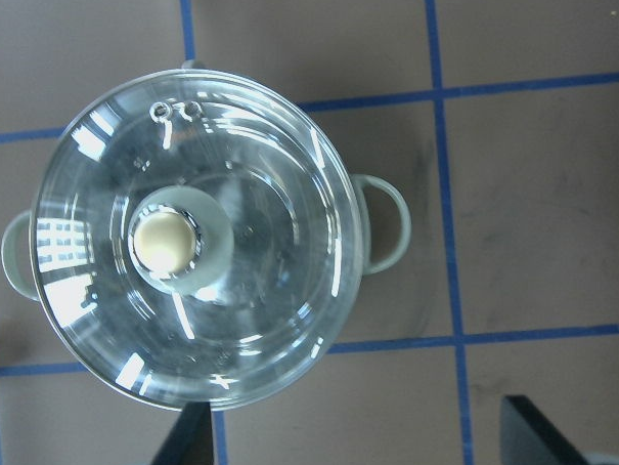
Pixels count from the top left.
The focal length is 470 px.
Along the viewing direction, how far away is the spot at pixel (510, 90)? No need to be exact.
45 centimeters.
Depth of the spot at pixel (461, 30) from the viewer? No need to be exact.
46 centimeters.
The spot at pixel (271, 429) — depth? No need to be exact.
48 centimeters.
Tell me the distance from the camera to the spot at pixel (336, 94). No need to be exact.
47 centimeters.
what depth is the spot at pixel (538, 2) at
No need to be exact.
45 centimeters.
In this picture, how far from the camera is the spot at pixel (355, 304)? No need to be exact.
47 centimeters.
